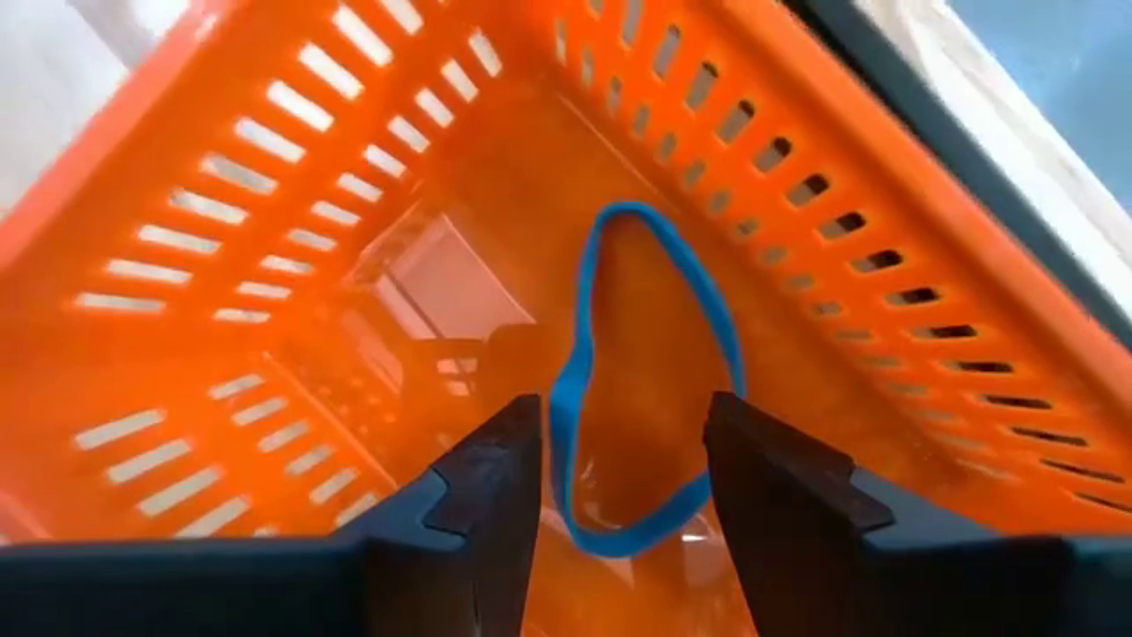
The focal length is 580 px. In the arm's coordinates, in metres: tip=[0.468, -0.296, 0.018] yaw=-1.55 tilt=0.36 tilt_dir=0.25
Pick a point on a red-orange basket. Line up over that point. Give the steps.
Red-orange basket: at (354, 211)
Spot straight below the gripper: (631, 406)
Offset right in the picture ≈ -0.054 m
Offset up in the picture ≈ 0.039 m
Picture right, in the arm's axes = (cos(yaw), sin(yaw)) = (cos(-1.55), sin(-1.55)) = (0.021, -1.000)
Picture up, in the arm's axes = (-sin(yaw), cos(yaw)) = (1.000, 0.021)
Move = offset right * picture right + offset up * picture up = -0.054 * (0.021, -1.000) + 0.039 * (1.000, 0.021) = (0.038, 0.055) m
New position = tip + move = (0.468, -0.296) + (0.038, 0.055) = (0.506, -0.241) m
Length of the move = sqrt(0.038^2 + 0.055^2) = 0.067 m
Lined up before moving (within 0.02 m)? 0.067 >= 0.02, so no
